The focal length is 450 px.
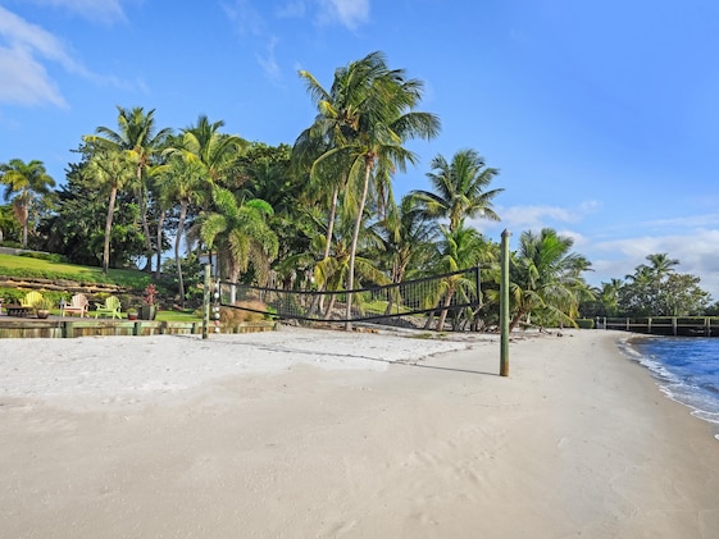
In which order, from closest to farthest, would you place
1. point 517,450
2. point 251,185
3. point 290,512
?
1. point 290,512
2. point 517,450
3. point 251,185

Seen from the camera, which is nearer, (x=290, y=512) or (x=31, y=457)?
(x=290, y=512)

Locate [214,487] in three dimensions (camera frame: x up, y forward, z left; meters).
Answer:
(-1.33, 2.74, 0.88)

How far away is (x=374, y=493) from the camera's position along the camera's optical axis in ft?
9.09

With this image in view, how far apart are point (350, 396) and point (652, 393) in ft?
18.4

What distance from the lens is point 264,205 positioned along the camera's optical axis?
74.0 ft

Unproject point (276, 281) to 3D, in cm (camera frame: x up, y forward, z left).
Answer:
(-69, 2759, 512)

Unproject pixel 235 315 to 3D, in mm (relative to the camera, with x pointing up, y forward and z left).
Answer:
(-1567, 15341, 4255)

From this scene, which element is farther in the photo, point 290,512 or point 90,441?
point 90,441

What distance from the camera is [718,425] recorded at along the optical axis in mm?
5636

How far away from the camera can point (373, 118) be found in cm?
1904

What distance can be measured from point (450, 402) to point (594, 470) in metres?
1.88

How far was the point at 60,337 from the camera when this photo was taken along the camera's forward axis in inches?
381

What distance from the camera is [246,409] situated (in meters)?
4.53

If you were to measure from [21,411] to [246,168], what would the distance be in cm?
2568

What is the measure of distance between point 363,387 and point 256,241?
55.3 feet

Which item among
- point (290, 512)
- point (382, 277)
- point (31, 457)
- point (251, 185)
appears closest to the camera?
point (290, 512)

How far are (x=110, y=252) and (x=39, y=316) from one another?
2218 cm

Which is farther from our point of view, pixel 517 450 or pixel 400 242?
pixel 400 242

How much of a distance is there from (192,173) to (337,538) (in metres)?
24.1

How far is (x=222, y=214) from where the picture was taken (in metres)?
21.7

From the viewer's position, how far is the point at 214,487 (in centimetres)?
274

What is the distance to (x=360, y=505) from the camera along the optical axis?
8.60 feet
